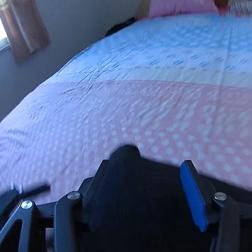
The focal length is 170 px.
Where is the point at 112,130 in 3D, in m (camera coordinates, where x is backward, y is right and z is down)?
(-0.297, -0.024, 0.008)

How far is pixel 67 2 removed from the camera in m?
1.323

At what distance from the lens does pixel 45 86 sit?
620mm

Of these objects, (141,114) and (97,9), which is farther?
(97,9)

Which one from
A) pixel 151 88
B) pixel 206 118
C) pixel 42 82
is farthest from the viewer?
pixel 42 82

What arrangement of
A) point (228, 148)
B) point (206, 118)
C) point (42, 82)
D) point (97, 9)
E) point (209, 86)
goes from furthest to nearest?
point (97, 9), point (42, 82), point (209, 86), point (206, 118), point (228, 148)

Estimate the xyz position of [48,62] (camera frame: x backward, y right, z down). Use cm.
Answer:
(-138.6, -75.6, -59.2)

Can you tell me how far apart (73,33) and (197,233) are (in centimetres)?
188.0

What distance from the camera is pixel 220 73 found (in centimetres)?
32.3

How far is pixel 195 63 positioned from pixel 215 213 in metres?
0.407

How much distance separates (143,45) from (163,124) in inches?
19.19

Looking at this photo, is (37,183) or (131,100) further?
(131,100)

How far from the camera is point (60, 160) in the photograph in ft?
0.919

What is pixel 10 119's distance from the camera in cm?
50.9

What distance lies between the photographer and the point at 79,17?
4.965 ft

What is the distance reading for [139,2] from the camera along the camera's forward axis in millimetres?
1512

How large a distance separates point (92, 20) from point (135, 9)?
1.728ft

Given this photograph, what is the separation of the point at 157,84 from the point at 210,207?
0.323m

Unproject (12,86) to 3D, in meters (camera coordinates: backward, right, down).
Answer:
(-1.154, -0.989, -0.329)

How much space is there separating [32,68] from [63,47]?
0.397 m

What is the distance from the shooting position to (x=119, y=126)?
0.299 meters

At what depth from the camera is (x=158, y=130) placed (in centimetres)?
26.1
